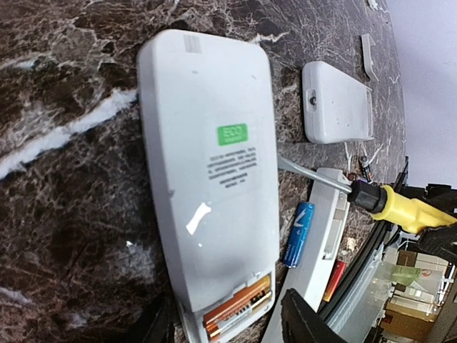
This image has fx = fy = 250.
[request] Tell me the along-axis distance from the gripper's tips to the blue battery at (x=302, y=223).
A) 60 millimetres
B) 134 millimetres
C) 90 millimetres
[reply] A)
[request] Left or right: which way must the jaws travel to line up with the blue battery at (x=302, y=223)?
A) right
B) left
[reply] A)
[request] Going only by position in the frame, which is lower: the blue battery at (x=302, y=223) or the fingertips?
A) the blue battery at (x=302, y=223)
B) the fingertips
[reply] B)
